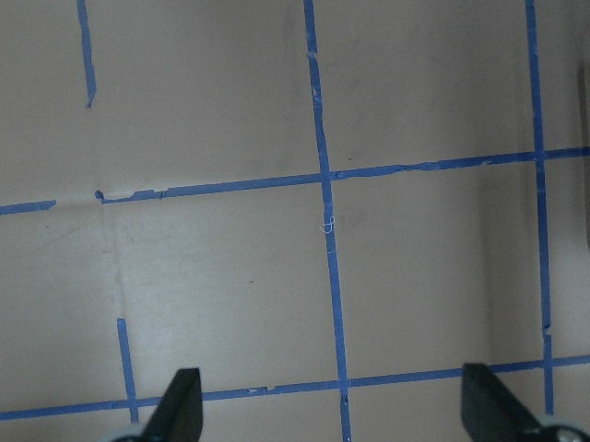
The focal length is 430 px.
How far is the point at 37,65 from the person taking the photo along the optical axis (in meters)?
0.463

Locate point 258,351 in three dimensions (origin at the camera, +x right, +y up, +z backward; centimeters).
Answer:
(-4.4, -15.0, -49.2)

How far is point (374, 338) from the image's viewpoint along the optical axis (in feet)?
1.611

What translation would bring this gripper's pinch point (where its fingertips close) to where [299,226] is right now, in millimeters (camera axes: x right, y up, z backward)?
(-9, 51, -319)

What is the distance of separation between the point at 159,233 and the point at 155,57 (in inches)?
7.54

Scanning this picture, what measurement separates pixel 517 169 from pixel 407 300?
18.9cm

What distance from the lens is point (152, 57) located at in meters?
0.463

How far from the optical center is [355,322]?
489mm

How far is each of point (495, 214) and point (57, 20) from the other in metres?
0.523

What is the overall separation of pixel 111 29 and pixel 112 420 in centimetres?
44.1

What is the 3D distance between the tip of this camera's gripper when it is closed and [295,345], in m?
0.343

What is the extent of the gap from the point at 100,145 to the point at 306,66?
9.50 inches

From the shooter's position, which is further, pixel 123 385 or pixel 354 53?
pixel 123 385

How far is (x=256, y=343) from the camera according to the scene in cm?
49.1

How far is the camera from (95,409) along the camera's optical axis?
0.498 meters

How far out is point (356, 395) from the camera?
497 millimetres

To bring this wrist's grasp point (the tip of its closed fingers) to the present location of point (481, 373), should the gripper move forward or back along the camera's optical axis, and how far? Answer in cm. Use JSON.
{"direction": "back", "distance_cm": 2.6}

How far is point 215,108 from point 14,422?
0.436m

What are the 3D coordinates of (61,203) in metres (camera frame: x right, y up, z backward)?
(-0.262, 0.020, -0.477)

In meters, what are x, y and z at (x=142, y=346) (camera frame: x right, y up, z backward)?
(-0.177, -0.144, -0.491)

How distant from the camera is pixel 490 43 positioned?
462mm

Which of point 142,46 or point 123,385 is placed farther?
point 123,385

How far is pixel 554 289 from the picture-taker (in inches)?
19.14

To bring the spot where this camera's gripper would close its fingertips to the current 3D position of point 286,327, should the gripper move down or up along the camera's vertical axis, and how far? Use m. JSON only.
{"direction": "down", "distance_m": 0.064}

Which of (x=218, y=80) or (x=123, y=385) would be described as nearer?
(x=218, y=80)
